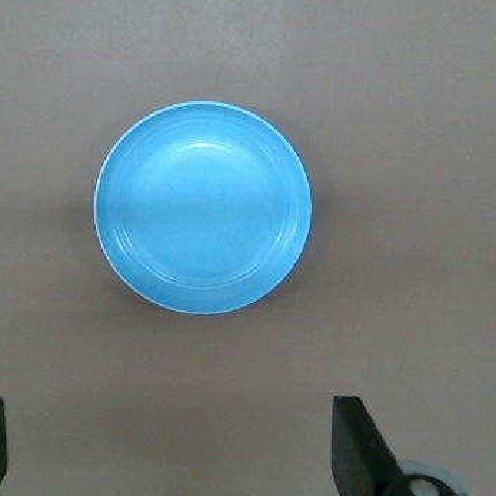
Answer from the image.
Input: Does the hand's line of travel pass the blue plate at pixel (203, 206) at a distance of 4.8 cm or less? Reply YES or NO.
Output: YES
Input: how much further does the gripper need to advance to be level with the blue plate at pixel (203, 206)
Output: approx. 36.3 cm
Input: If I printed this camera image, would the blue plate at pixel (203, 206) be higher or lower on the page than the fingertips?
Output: higher
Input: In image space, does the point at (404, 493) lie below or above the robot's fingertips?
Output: below
